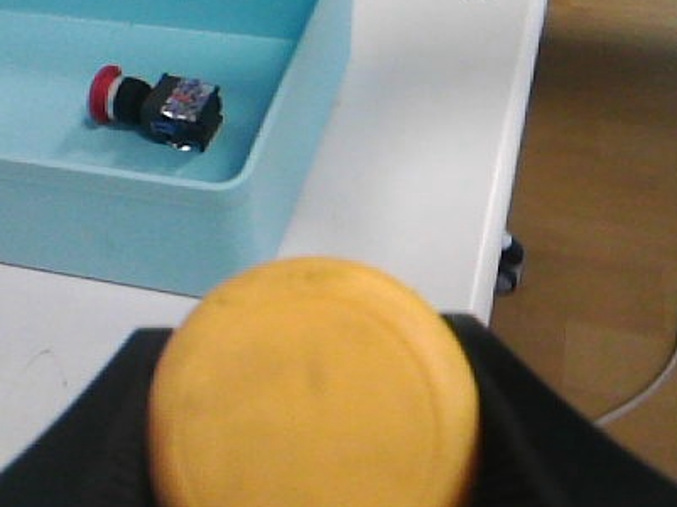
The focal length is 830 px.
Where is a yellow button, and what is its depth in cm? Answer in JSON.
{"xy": [314, 399], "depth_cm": 8.8}
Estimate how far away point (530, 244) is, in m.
1.300
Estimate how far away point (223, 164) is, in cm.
49.8
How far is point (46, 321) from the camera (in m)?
0.427
